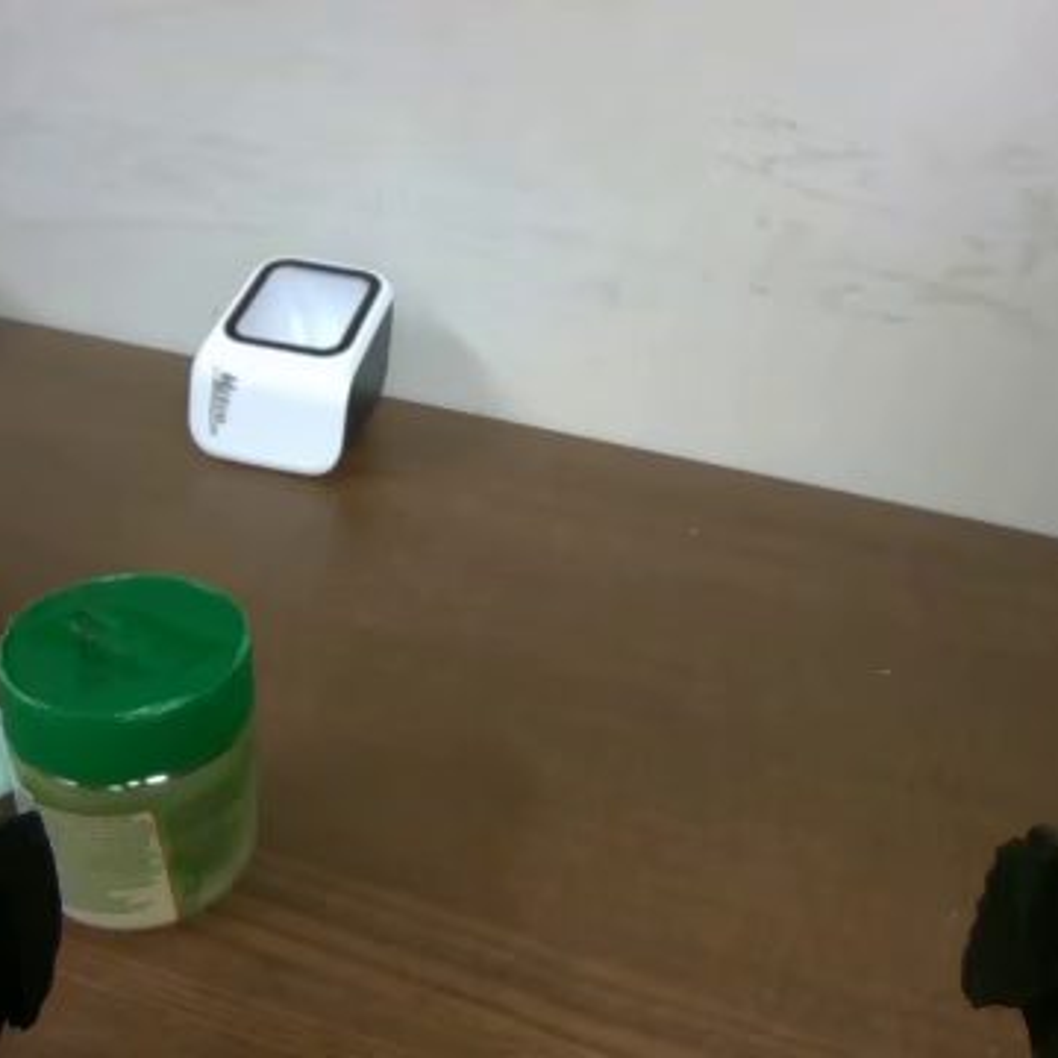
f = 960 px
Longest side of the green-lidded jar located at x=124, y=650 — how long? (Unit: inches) 3.9
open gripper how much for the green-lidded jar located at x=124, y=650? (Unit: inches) 2.4
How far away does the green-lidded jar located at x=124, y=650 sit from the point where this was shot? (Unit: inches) 10.1
